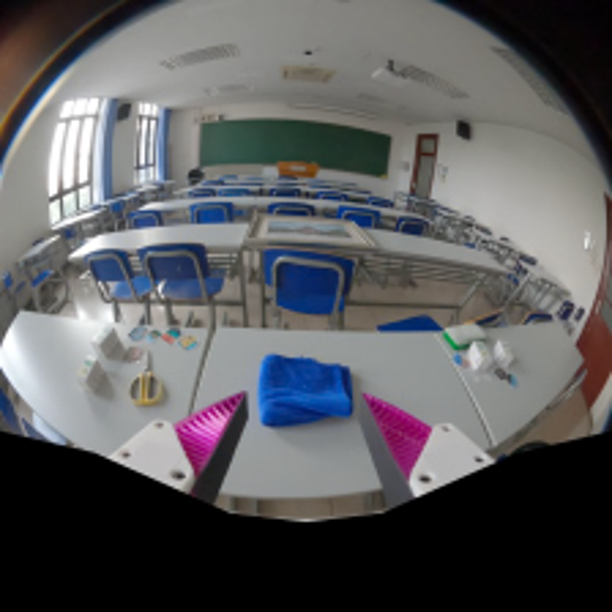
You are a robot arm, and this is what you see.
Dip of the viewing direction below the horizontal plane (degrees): 35
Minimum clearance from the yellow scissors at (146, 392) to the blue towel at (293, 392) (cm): 19.9
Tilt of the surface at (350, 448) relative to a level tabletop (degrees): 0
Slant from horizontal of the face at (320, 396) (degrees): 34
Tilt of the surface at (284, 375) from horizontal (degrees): 20
